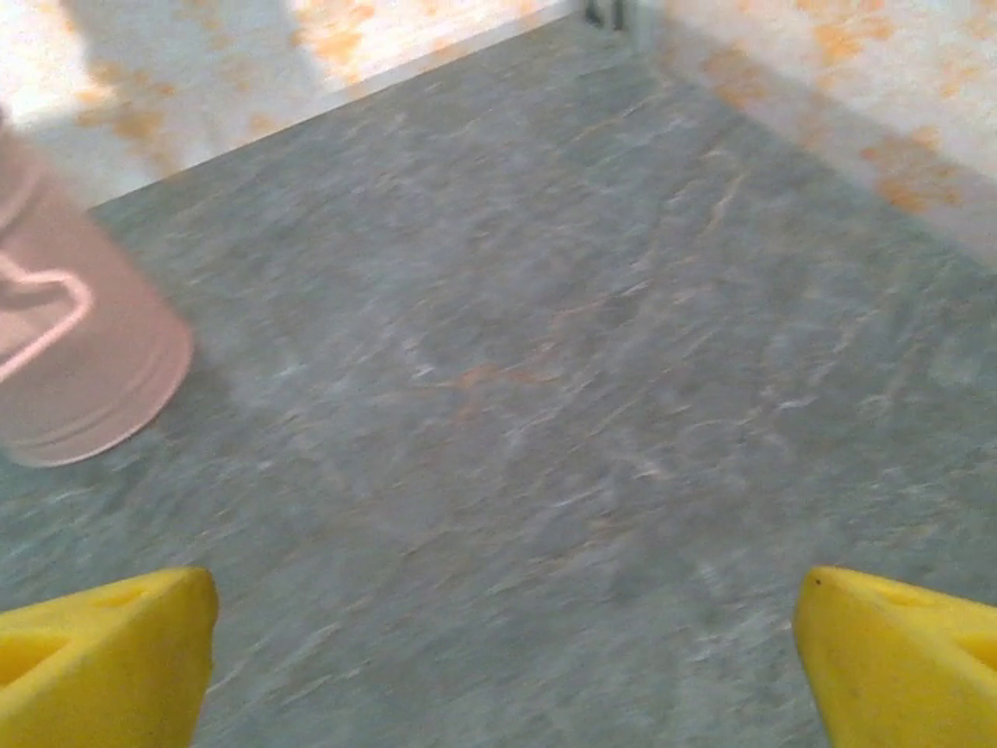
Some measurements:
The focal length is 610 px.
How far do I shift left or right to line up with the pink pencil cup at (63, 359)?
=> left 16.7 centimetres
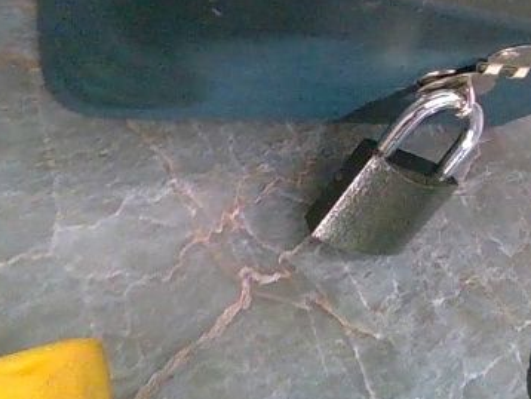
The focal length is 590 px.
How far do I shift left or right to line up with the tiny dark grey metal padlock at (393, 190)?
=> right 1.9 centimetres
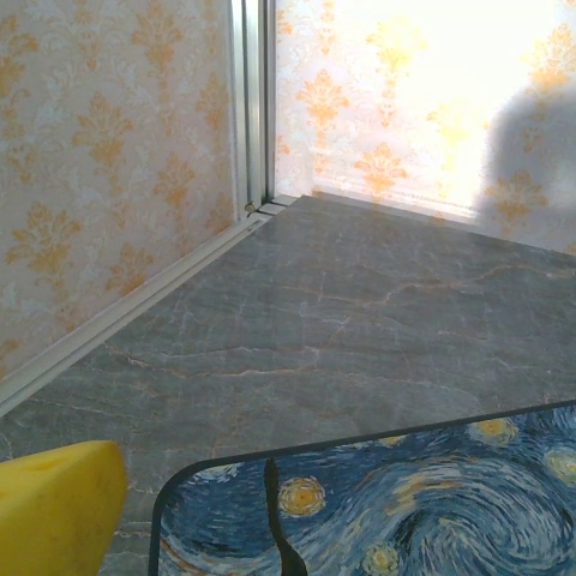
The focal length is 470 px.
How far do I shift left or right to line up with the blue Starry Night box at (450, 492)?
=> right 2.8 centimetres
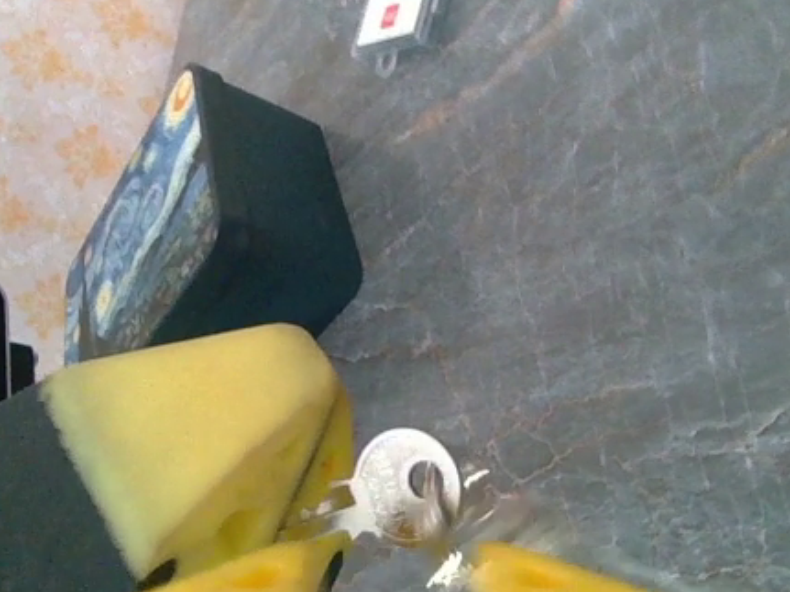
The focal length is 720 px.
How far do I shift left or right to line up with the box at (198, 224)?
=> left 8.1 centimetres
